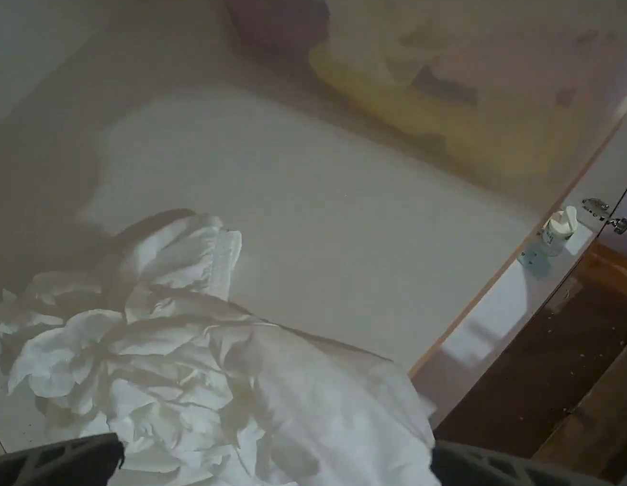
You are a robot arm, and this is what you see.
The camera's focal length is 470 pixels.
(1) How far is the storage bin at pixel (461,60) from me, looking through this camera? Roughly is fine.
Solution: I'd estimate 11 in.
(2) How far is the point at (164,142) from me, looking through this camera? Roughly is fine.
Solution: I'd estimate 17 in.
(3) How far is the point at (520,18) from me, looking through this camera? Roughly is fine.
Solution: I'd estimate 9 in.
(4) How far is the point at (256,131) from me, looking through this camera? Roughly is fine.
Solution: I'd estimate 16 in.
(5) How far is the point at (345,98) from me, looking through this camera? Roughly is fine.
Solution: I'd estimate 15 in.
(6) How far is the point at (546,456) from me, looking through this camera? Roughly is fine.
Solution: I'd estimate 30 in.
